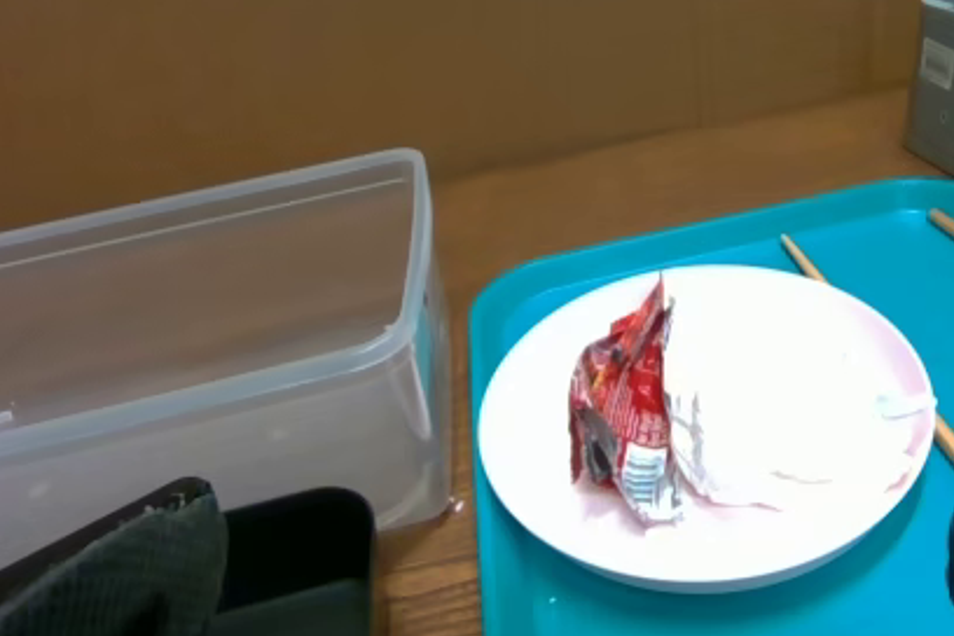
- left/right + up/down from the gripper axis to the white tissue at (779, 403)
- 8.2 cm to the right / 13.3 cm down
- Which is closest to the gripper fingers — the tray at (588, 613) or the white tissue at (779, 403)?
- the tray
